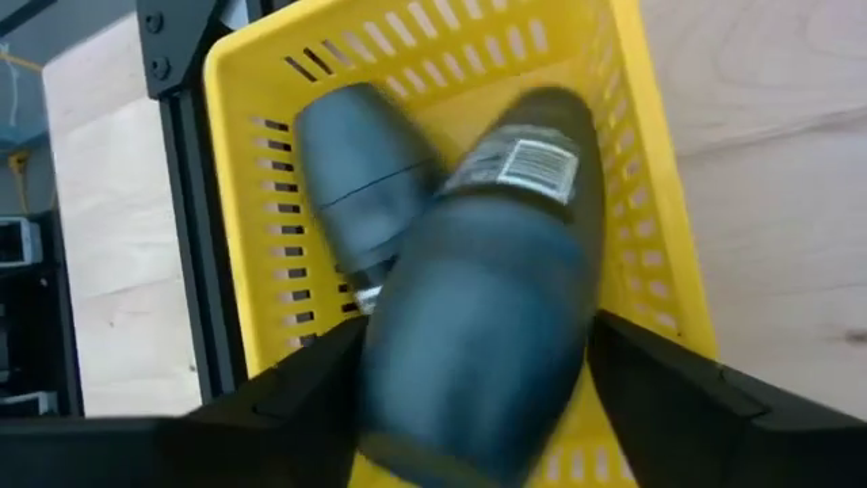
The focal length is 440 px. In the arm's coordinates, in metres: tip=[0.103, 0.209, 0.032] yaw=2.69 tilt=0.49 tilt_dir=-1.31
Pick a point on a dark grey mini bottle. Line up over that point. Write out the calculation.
Dark grey mini bottle: at (473, 312)
Spot straight below the gripper: (477, 325)
Error right in the picture ≈ 0.007 m
Error up in the picture ≈ 0.008 m
Picture right, in the arm's axes = (cos(yaw), sin(yaw)) = (cos(2.69), sin(2.69)) = (-0.900, 0.436)
Picture up, in the arm's axes = (-sin(yaw), cos(yaw)) = (-0.436, -0.900)
Move = error right × picture right + error up × picture up = 0.007 × (-0.900, 0.436) + 0.008 × (-0.436, -0.900) = (-0.010, -0.004) m
New position = tip + move = (0.103, 0.209) + (-0.010, -0.004) = (0.093, 0.205) m
Distance to move = √((-0.010)² + (-0.004)²) = 0.011 m
Lined up already (within 0.02 m)? 0.011 < 0.02, so yes
